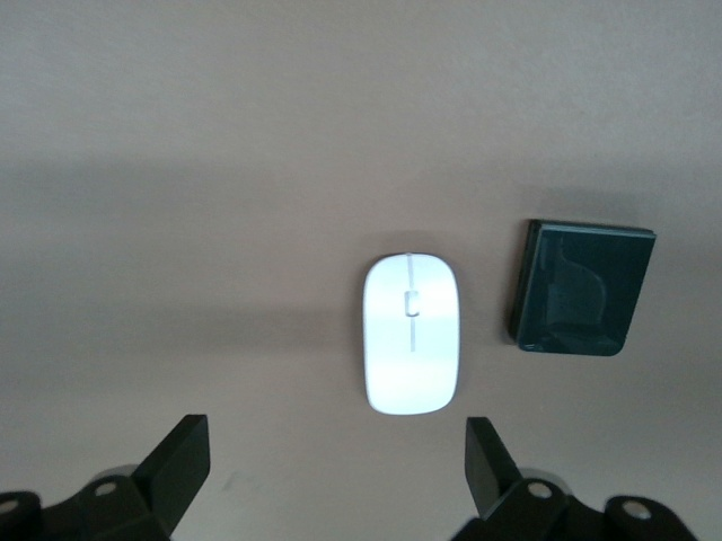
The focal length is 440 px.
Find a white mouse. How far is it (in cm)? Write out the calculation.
Pixel: (410, 290)
Edges: (364, 334), (458, 334)
Size in pixels = 458 - 364 = 94 px
True size ≈ 5.5 cm
Depth = focal length × true size / size in pixels = 440 × 5.5 / 94 = 25.7 cm
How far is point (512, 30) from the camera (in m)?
0.232
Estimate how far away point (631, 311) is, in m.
0.269
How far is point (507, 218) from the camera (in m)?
0.264
